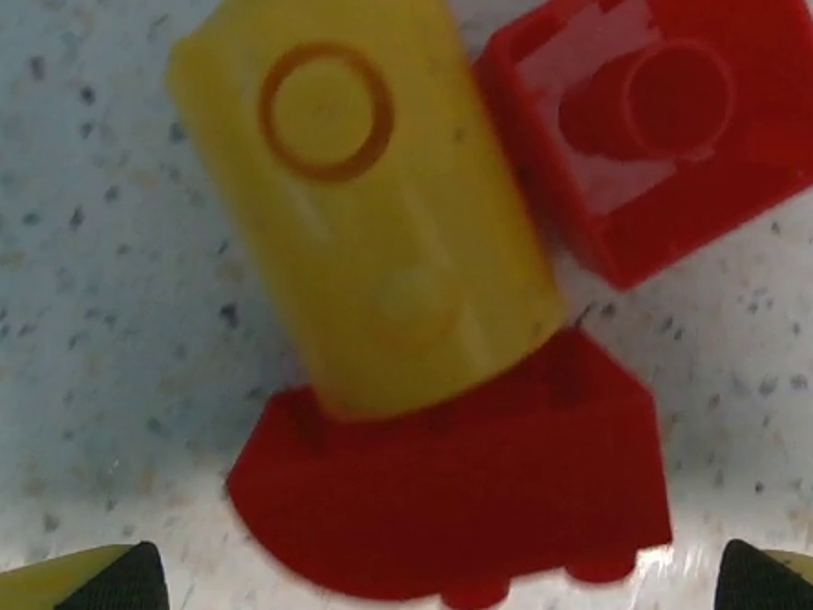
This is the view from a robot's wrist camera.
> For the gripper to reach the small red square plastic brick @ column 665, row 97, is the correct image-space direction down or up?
up
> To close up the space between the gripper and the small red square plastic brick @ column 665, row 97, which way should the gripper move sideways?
right
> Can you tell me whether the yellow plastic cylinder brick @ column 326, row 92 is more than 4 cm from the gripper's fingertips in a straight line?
yes
